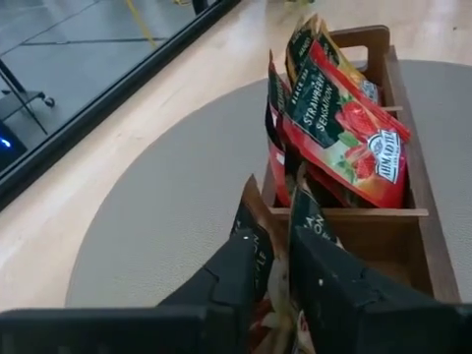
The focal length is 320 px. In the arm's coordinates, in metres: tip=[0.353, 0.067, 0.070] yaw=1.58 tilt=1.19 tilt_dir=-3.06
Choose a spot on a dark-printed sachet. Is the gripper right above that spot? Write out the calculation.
Dark-printed sachet: pixel (302, 212)
Where the gripper would land: (278, 272)
Offset right in the picture ≈ 0.012 m
Offset up in the picture ≈ 0.004 m
Picture right, in the arm's axes = (cos(yaw), sin(yaw)) = (cos(1.58), sin(1.58)) = (-0.009, 1.000)
Picture up, in the arm's axes = (-sin(yaw), cos(yaw)) = (-1.000, -0.009)
Move = offset right × picture right + offset up × picture up = 0.012 × (-0.009, 1.000) + 0.004 × (-1.000, -0.009) = (-0.004, 0.012) m
Target = tip + move = (0.353, 0.067) + (-0.004, 0.012) = (0.349, 0.079) m
Length of the move = √((-0.004)² + 0.012²) = 0.013 m
Lined up (within 0.02 m)? 0.013 < 0.02, so yes
